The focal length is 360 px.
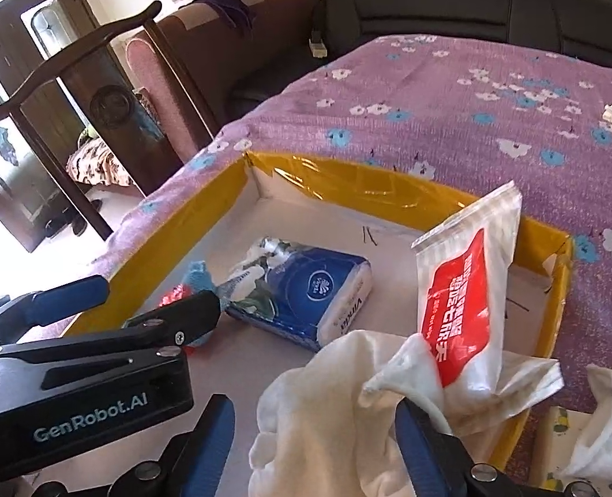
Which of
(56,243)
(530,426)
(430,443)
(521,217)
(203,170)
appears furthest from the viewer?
(56,243)

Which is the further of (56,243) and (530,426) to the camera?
(56,243)

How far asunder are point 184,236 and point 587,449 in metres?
0.258

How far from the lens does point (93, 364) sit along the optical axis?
82mm

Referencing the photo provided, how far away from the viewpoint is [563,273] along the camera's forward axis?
12.8 cm

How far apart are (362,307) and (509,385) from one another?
0.097m

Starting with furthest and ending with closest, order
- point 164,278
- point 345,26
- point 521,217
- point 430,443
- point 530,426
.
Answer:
point 345,26 → point 164,278 → point 521,217 → point 530,426 → point 430,443

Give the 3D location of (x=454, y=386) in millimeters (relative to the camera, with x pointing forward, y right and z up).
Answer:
(109, 52, -46)

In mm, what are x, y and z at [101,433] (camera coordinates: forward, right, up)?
(73, -55, -46)

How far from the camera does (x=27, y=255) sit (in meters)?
2.280

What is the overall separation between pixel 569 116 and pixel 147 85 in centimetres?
130.9

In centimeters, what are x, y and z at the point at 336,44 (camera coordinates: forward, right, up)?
(136.9, 12.5, 90.7)

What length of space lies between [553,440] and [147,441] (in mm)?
202

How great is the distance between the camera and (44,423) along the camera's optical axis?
6.2 cm

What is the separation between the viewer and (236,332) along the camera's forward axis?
7.74 inches

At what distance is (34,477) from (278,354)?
20.7cm

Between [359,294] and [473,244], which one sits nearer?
[473,244]

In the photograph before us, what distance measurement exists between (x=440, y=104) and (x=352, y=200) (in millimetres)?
202

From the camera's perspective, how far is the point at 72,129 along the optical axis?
7.843 feet

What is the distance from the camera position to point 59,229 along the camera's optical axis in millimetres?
2291

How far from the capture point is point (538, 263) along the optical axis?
0.159m

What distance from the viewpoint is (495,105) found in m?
0.320

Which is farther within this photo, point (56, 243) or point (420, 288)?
point (56, 243)
